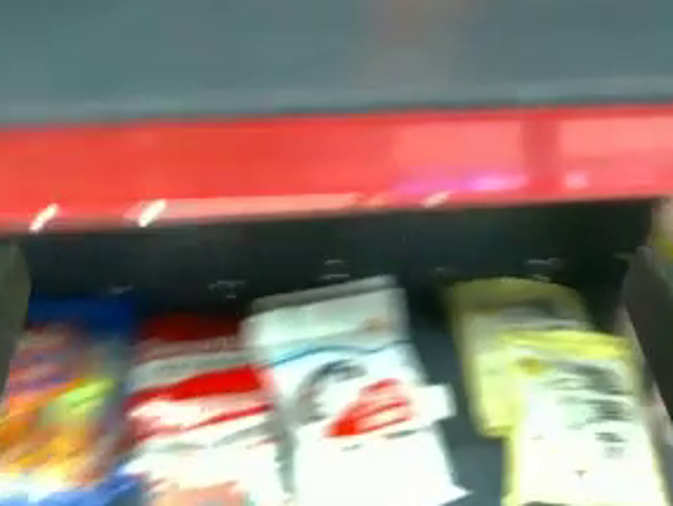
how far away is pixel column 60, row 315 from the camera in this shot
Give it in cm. 73.9 cm
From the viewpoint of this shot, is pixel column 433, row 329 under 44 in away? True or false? true
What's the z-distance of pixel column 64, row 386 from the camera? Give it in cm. 67.9 cm
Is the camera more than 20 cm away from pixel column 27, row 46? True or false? true
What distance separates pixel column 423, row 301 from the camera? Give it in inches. 32.7 in
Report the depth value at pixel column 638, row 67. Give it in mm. 372 mm
